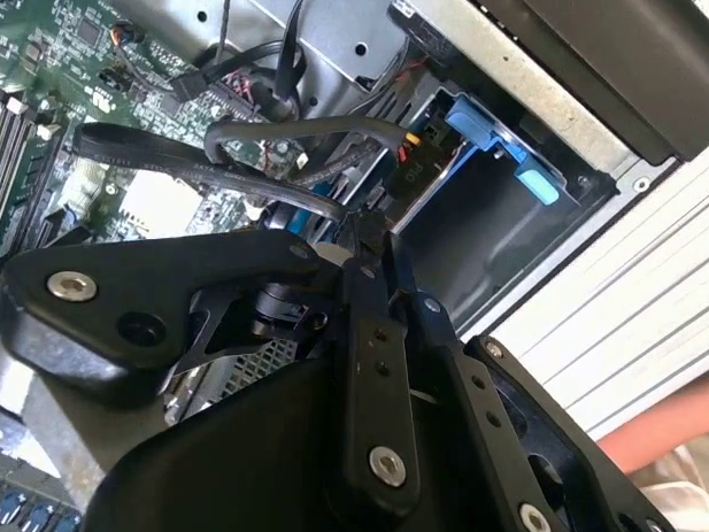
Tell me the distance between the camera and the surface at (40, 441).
About 2.6 in from the camera.
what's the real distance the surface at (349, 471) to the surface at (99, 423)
Somewhere around 1.4 in.
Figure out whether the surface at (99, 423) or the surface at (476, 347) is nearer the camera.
That would be the surface at (99, 423).
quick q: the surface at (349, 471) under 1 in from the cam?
No
